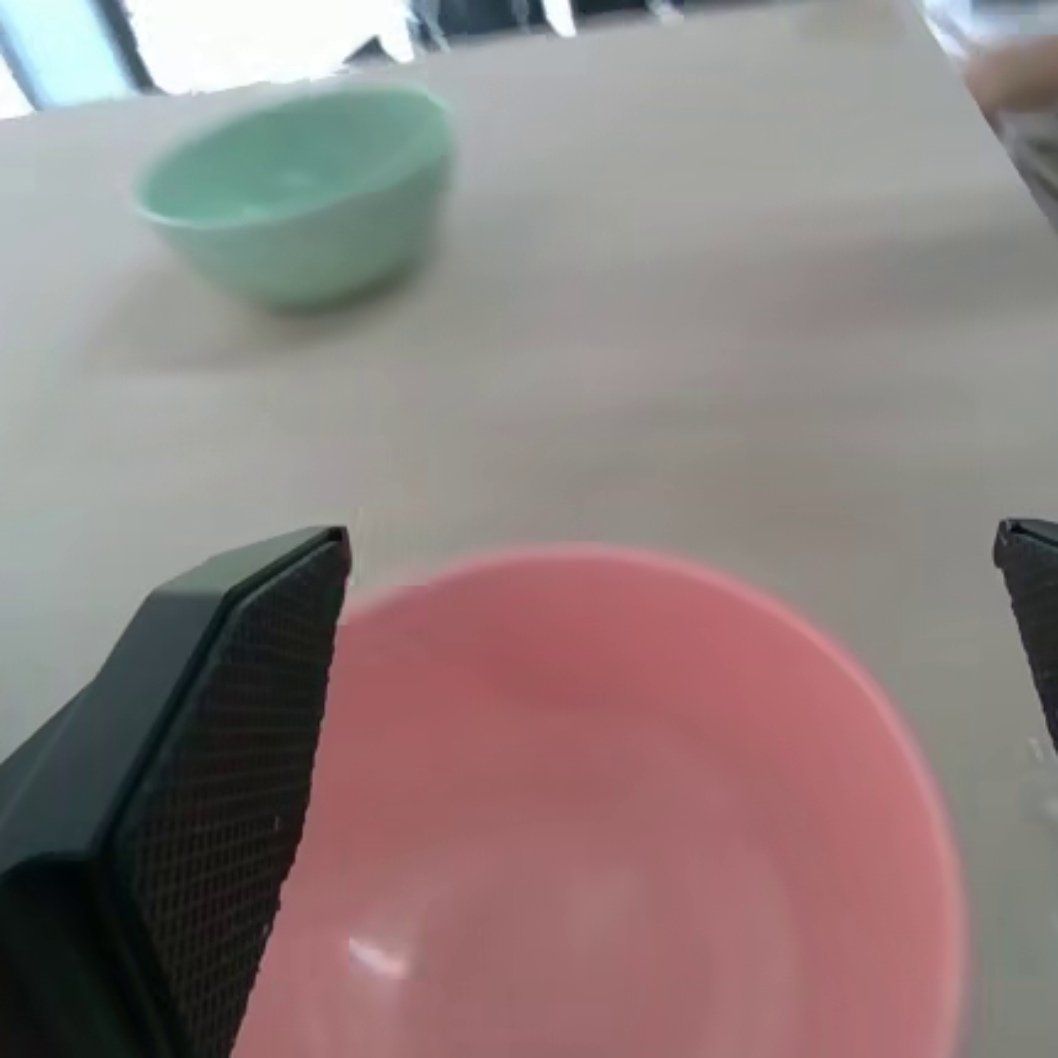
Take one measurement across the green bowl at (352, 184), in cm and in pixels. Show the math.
Actual size ≈ 11.5 cm
Edge pixels: (178, 252), (451, 146)
Apparent size = sqrt((451 - 178)^2 + (252 - 146)^2) = 293 px
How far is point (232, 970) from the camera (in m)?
0.070
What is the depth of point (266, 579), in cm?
8.3
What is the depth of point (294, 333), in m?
0.394
